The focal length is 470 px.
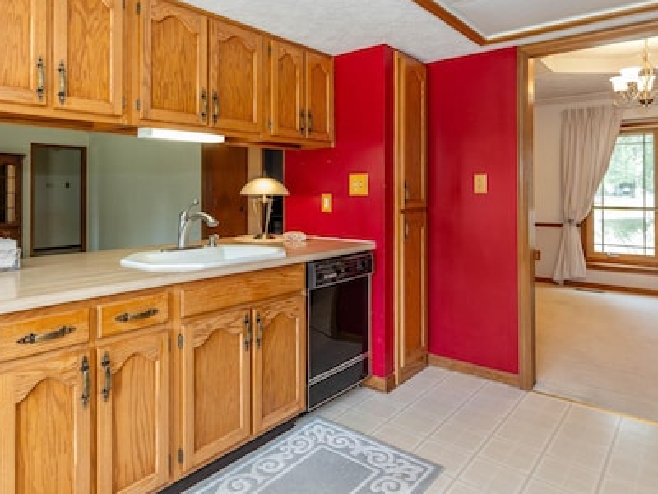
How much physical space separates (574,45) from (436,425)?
2.40 meters

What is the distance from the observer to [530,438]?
8.59 feet

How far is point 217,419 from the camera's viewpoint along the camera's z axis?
210cm

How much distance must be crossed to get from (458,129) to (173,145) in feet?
10.4

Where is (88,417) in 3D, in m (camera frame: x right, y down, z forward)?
(-0.84, 0.59, 1.58)

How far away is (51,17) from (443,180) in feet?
8.76

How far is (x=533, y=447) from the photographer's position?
8.30ft

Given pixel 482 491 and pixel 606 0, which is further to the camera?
pixel 606 0

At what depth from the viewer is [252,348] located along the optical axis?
224 centimetres

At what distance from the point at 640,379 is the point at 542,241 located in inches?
143

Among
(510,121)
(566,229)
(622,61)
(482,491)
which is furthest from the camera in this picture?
(566,229)

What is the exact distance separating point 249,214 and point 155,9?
2.88m

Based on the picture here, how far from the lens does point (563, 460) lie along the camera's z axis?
2417 millimetres

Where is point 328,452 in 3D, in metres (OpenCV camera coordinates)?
(-0.02, 1.00, 2.38)

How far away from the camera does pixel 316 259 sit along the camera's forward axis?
261 cm

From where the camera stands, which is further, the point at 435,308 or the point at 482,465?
the point at 435,308

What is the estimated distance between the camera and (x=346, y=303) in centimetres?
288

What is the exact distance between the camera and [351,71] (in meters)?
3.09

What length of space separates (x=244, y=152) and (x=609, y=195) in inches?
192

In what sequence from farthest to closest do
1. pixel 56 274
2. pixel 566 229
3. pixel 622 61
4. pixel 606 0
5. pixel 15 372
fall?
pixel 566 229, pixel 622 61, pixel 606 0, pixel 56 274, pixel 15 372

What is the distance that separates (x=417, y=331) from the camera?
3.46 m

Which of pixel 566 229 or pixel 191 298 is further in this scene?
pixel 566 229

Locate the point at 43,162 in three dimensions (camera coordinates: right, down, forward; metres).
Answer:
(-4.10, -1.21, 6.31)
